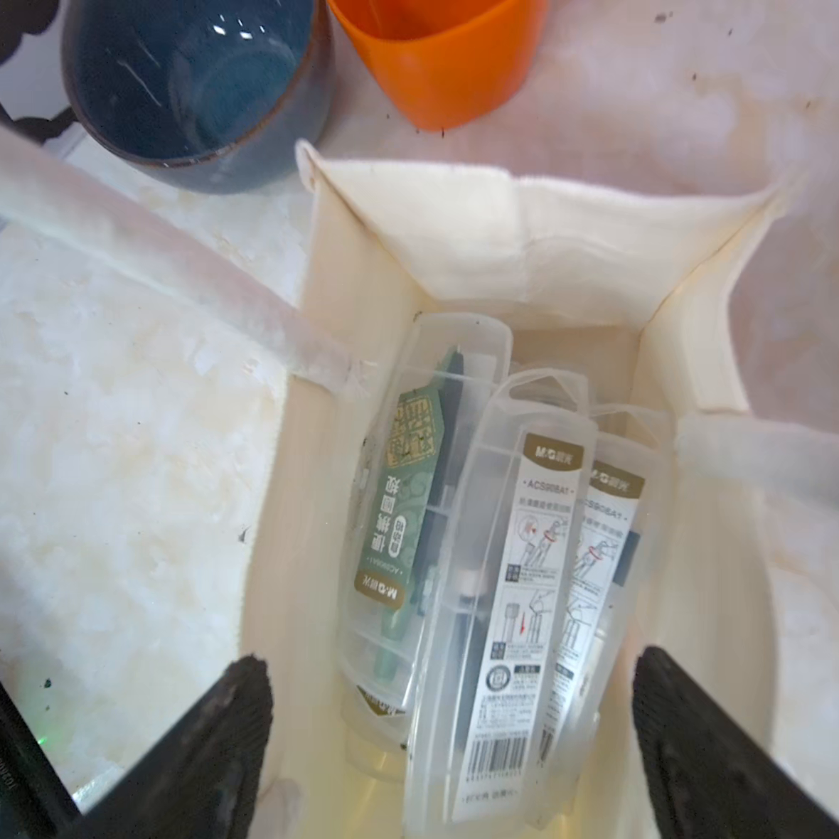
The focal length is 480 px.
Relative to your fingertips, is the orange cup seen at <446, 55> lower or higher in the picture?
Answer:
In the picture, the orange cup seen at <446, 55> appears higher than the fingertips.
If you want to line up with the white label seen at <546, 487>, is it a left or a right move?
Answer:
The answer is right.
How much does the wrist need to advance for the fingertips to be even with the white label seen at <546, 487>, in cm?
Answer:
Estimated 6.9 centimetres.
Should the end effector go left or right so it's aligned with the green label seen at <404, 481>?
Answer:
Left for the green label seen at <404, 481>.
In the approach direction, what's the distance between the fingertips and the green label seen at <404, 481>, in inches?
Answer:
The green label seen at <404, 481> is 3.0 inches ahead.
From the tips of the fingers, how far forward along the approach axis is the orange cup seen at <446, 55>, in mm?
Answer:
I'd say 205 millimetres.
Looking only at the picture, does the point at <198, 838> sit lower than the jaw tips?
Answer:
Yes.
